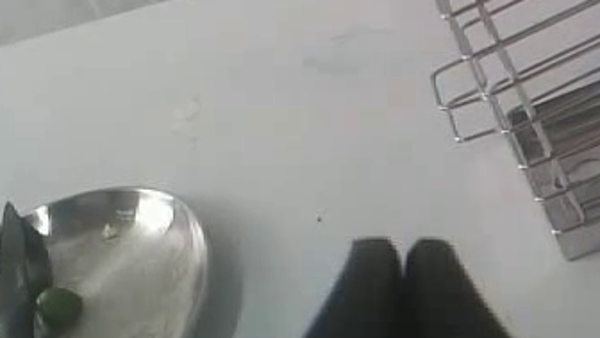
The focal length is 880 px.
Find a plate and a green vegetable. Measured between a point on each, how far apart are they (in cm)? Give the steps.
Plate: at (127, 245), depth ≈ 52.7 cm
Green vegetable: at (59, 304), depth ≈ 48.7 cm
Offset across the image ≈ 3.5 cm
Depth offset = 52.7 - 48.7 = 4.0 cm
Straight-line distance = sqrt(offset across the image^2 + depth offset^2) = sqrt(3.5^2 + 4.0^2) = 5.3 cm
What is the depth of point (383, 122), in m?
0.56
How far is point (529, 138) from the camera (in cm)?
47.9
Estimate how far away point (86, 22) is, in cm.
103.7
